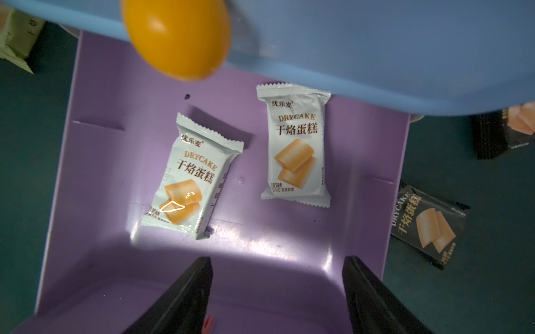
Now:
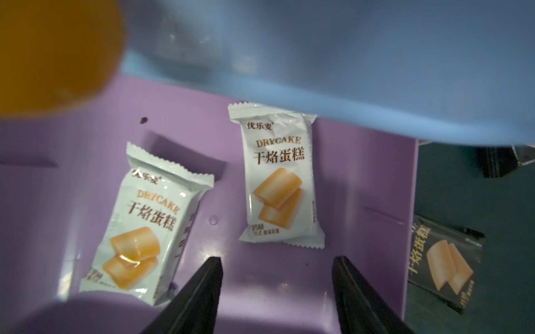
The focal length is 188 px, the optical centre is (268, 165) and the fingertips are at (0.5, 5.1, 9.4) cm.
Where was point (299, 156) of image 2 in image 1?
[313, 130]
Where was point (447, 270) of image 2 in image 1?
[433, 232]
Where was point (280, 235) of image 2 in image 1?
[294, 193]
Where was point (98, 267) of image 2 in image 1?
[156, 207]
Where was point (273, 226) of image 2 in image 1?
[289, 185]
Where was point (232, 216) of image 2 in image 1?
[256, 178]
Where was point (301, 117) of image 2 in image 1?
[316, 98]
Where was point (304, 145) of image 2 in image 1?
[318, 121]
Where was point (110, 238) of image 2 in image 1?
[164, 186]
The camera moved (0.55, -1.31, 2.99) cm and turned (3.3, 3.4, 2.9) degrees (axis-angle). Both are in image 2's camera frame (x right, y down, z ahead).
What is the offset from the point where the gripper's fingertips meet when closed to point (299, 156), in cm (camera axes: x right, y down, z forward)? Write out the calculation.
In image 1: (313, 130)
Lens distortion: small, but non-square pixels can throw off triangulation
Depth by eye ~ 12.8 cm
Right of the camera = (x - centre x) * depth / focal length = (299 - 268) * 12.8 / 188 = 2.1 cm
Down from the camera = (y - centre y) * depth / focal length = (156 - 165) * 12.8 / 188 = -0.6 cm
Offset = (right, down, depth) - fingertips = (2.1, -0.6, 12.8) - (0.5, 5.1, 9.4) = (1.6, -5.7, 3.4) cm
Between the fingers? no
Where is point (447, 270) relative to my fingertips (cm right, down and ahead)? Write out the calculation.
In image 1: (433, 232)
Lens distortion: small
Corrected for the turn = (433, 232) rotated by (-3.3, -3.4, -2.9) degrees = (421, 233)
Shift in y = 233 - 270 = -37 px
Pixels from centre = 233 - 165 = 68 px
Depth = (focal length * move down - pixels from centre * move ahead) / shift = (188 * (-1.31) - 68 * 2.99) / (-37) = (-246.28 - 203.32) / (-37) = -449.6 / (-37) = 12.2 cm
Right of the camera ~ 11.7 cm
Down from the camera ~ 6.4 cm
Offset = (right, down, depth) - fingertips = (11.7, 6.4, 12.2) - (0.5, 5.1, 9.4) = (11.2, 1.3, 2.8) cm
Between the fingers? no
